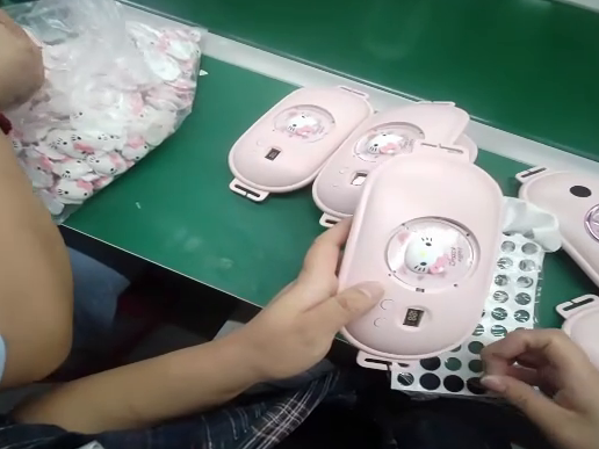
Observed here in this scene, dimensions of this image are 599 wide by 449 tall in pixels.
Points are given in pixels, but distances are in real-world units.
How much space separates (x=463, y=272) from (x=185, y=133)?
32.1 centimetres

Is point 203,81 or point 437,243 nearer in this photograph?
point 437,243

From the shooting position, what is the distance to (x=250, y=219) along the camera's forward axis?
34.7 centimetres

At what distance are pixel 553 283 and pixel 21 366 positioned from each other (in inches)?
16.80

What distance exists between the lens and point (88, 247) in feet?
1.471

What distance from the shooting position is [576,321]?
314 mm

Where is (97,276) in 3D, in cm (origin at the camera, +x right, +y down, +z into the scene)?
(-26.6, 8.9, 45.4)

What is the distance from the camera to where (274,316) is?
0.200m

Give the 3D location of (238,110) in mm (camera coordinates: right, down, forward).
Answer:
(-67, -158, 403)

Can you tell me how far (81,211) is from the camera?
0.340 m

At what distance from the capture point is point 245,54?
443 millimetres

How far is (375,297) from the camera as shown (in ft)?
0.659

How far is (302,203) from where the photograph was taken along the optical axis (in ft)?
1.175

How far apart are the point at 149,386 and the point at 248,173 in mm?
243

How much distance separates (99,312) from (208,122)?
14.12 inches

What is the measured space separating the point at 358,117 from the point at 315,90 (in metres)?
0.067

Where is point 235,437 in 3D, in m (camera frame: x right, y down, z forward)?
(-0.036, 0.157, 0.184)

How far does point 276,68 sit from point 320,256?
331 millimetres

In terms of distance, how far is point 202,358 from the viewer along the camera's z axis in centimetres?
21.0
